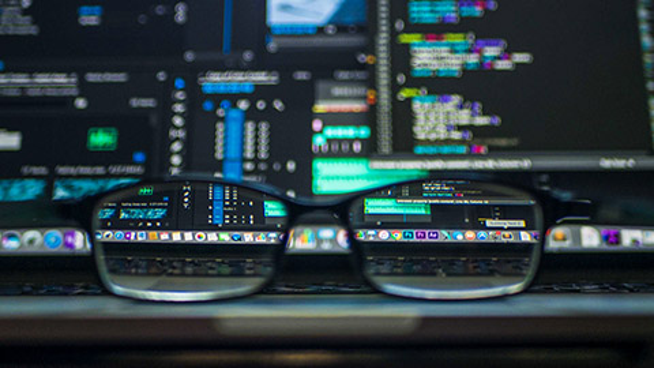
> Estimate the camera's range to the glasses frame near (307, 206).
About 11.8 cm.
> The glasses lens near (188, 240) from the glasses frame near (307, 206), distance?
About 3.5 cm.
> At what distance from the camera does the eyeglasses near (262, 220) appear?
About 12.1 cm.
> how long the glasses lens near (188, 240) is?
About 5.3 cm.
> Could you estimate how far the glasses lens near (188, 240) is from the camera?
About 12.0 cm.
